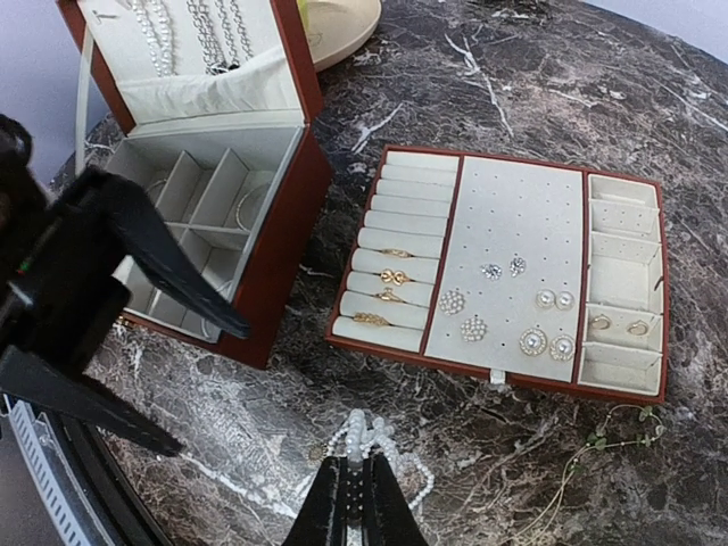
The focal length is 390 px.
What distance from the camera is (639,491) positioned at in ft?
0.547

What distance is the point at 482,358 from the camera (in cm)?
20.8

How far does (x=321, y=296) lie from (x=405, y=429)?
11.0 cm

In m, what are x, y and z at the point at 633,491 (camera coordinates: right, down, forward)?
(0.169, 0.132, 0.168)

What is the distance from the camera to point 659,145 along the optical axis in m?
0.250

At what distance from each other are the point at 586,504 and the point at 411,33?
463 millimetres

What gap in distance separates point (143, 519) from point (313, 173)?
12.20 inches

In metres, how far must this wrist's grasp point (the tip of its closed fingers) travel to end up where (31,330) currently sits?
0.132

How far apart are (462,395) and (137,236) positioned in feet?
0.647

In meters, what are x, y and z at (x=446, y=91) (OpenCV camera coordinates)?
(0.086, -0.170, 0.330)

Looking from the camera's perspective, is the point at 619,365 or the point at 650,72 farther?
the point at 650,72

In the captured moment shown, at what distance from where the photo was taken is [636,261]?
0.690 ft

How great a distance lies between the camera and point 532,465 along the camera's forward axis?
0.642ft

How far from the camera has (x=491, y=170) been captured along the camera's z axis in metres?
0.257

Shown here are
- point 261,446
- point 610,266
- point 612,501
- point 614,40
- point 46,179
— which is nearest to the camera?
point 612,501

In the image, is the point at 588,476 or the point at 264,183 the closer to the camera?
the point at 588,476

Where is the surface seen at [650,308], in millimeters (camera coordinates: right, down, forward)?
(188, 22, 197)

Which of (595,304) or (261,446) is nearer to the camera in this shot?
(595,304)

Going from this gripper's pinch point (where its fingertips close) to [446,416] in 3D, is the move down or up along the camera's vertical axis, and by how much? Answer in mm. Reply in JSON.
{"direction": "down", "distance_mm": 35}

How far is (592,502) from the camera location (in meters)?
0.175

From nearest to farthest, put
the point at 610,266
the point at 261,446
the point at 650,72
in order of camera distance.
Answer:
1. the point at 610,266
2. the point at 261,446
3. the point at 650,72

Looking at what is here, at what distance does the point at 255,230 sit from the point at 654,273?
0.860ft

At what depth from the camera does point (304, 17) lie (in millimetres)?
385

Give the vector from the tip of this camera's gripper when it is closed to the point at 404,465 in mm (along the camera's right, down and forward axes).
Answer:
(30, 65, 123)

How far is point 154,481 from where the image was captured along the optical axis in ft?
0.825

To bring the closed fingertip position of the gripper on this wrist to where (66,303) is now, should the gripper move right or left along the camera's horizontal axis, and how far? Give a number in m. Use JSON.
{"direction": "left", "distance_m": 0.124}

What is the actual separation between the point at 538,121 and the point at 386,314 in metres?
0.214
